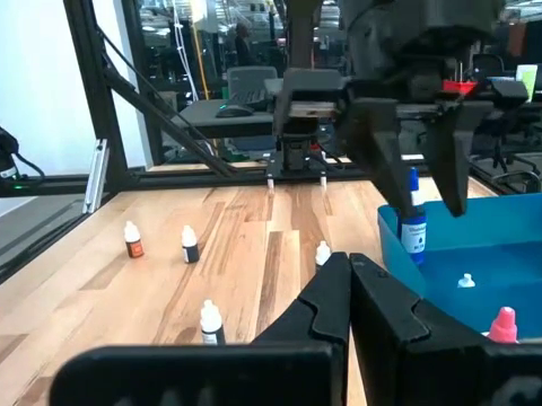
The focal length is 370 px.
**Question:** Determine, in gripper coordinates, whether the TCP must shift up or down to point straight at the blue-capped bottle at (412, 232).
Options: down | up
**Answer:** down

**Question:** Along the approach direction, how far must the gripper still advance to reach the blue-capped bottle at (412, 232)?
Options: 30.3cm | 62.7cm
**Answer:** 30.3cm

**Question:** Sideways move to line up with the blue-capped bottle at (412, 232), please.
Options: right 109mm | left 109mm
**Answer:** right 109mm

